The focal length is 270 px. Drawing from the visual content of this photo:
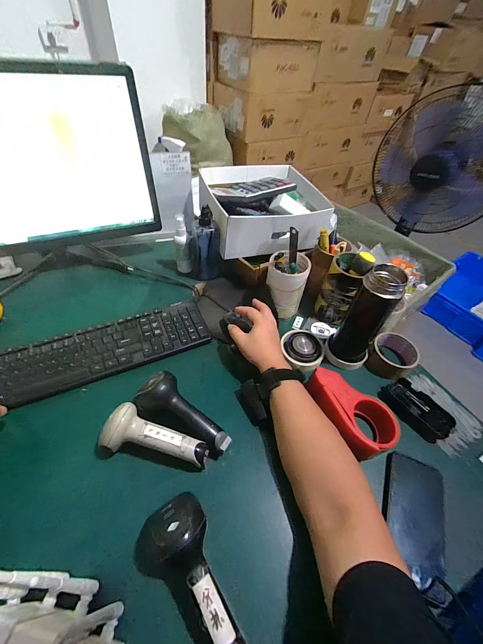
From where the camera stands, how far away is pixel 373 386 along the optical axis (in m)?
0.52

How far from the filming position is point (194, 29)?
4.750ft

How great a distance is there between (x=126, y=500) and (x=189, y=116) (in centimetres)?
159.1

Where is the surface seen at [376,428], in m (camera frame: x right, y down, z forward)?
(0.221, 0.175, 0.441)

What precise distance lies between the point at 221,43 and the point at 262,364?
190.7 centimetres

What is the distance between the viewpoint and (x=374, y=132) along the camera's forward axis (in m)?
2.06

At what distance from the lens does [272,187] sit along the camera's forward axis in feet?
2.09

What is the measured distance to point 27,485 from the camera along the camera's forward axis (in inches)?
14.86

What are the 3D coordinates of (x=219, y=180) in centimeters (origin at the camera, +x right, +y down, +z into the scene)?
(-5.8, -37.6, 71.6)

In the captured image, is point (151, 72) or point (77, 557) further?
point (151, 72)

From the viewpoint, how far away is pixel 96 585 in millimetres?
305

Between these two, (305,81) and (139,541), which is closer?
(139,541)

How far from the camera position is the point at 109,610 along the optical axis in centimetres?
27.4

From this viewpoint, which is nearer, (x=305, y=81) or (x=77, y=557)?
(x=77, y=557)

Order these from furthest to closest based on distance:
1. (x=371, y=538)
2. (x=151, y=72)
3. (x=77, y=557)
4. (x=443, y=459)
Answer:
(x=151, y=72) → (x=443, y=459) → (x=77, y=557) → (x=371, y=538)

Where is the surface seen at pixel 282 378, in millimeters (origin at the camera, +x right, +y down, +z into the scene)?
(65, 89, 426)

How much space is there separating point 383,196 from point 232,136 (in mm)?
1035

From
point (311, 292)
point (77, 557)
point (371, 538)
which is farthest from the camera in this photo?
point (311, 292)

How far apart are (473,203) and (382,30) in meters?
1.48

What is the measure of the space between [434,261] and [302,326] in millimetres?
626

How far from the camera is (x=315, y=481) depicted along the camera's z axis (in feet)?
1.11

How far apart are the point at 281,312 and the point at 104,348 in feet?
1.20

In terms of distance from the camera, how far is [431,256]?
902 millimetres
